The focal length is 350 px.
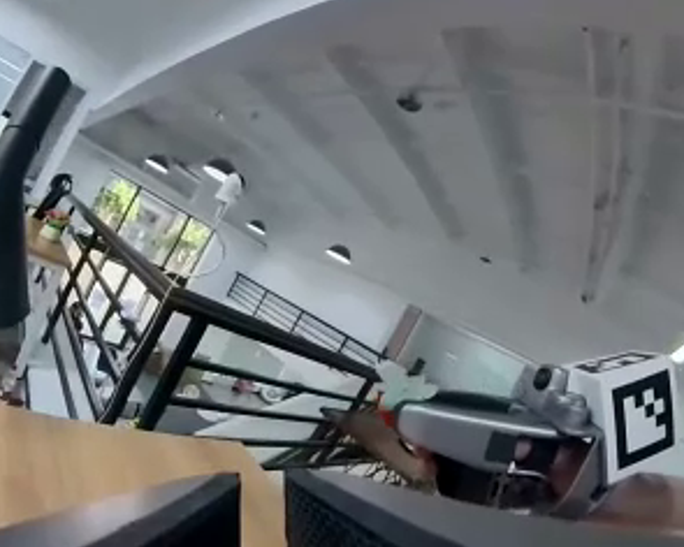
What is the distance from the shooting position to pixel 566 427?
0.206m

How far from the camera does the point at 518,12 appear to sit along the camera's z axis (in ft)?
2.758

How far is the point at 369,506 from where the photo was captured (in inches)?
3.15

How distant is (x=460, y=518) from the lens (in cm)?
7.2

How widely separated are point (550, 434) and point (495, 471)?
0.042 metres

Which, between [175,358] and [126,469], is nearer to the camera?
[126,469]

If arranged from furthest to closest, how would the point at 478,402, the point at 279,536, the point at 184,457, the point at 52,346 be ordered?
the point at 52,346 → the point at 184,457 → the point at 279,536 → the point at 478,402

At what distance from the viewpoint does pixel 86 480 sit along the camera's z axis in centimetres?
39.6

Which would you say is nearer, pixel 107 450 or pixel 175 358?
pixel 107 450

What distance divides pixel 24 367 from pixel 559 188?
4.569 meters

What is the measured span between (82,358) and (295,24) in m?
1.754

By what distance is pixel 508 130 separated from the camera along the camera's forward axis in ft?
10.003

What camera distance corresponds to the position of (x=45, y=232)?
5.181 feet

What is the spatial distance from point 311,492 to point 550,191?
13.450ft

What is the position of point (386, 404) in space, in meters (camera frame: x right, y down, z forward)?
(0.032, 0.088, 0.231)

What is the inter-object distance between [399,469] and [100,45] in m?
5.749

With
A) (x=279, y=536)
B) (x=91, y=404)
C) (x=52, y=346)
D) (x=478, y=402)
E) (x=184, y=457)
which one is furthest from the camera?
(x=52, y=346)

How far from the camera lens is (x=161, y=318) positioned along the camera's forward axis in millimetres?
1012

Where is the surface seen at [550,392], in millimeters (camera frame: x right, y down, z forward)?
(157, 84, 243)

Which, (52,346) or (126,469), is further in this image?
(52,346)

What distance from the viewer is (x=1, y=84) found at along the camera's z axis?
2856 millimetres

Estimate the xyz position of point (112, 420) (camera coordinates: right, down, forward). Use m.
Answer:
(-0.771, 0.511, 0.969)

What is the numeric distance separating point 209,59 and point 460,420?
220.8cm
